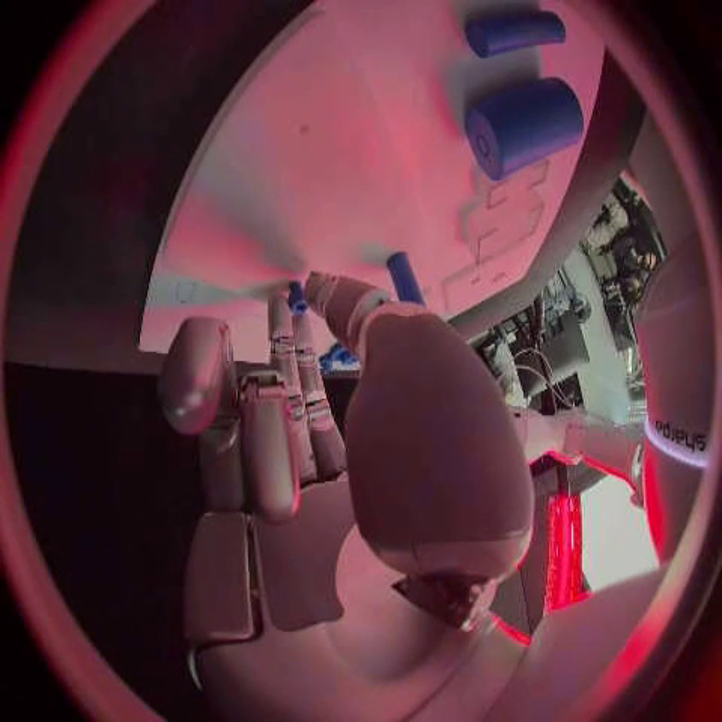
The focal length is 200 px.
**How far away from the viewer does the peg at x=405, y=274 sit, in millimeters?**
Approximately 127 millimeters

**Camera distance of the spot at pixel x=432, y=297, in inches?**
Approximately 9.2 inches

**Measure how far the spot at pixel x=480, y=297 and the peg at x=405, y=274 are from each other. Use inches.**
Approximately 9.8 inches

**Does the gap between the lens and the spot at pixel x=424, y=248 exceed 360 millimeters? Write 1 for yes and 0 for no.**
0

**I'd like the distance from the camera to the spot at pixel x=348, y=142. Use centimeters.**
Approximately 7.0 centimeters

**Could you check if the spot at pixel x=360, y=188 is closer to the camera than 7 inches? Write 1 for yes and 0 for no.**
1

